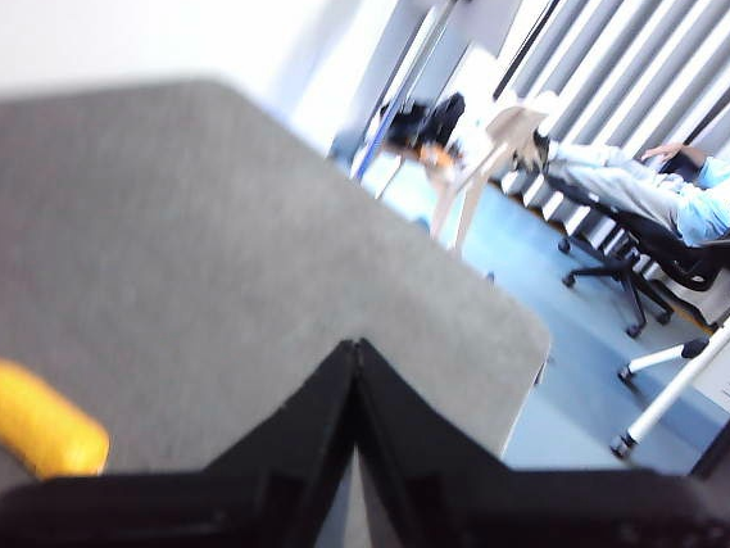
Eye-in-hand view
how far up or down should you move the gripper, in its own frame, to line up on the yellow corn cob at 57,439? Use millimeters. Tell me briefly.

The gripper should go 218 mm down.

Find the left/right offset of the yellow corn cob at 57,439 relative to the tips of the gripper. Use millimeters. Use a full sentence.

The off-center distance of the yellow corn cob at 57,439 from the gripper centerline is 220 mm left.

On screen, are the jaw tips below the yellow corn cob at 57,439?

No.

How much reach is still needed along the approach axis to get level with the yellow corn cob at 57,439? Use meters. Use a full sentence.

The gripper's remaining advance to be level with the yellow corn cob at 57,439 is 0.249 m.

